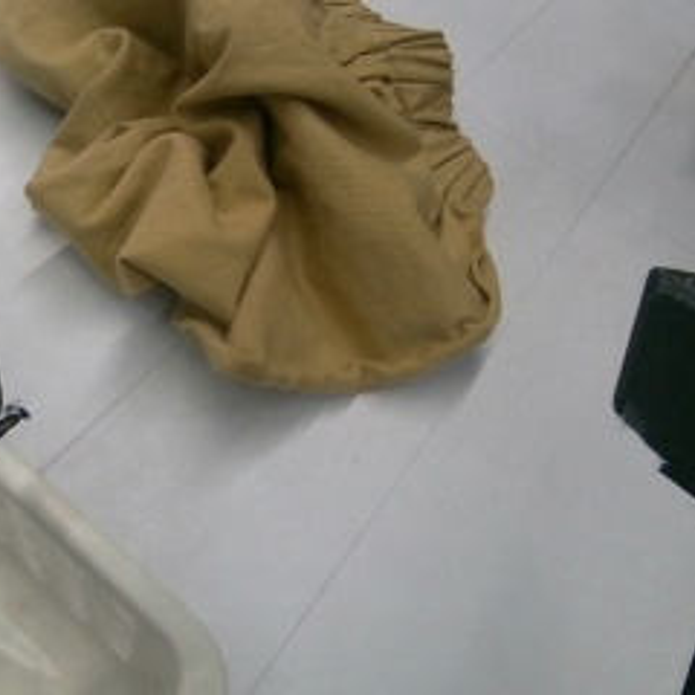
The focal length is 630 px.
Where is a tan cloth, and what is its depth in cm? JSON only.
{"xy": [264, 180], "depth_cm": 22.4}
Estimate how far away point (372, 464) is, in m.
0.222
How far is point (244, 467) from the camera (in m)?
0.214
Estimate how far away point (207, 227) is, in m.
0.200
